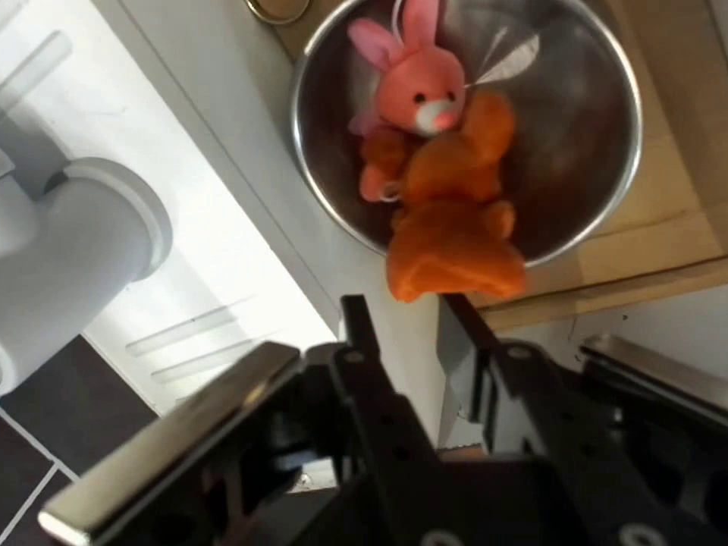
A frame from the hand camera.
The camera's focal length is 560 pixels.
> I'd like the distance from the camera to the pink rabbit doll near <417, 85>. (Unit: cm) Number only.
21.2
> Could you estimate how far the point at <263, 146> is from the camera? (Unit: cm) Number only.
21.1
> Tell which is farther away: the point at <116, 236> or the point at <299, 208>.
point at <299, 208>
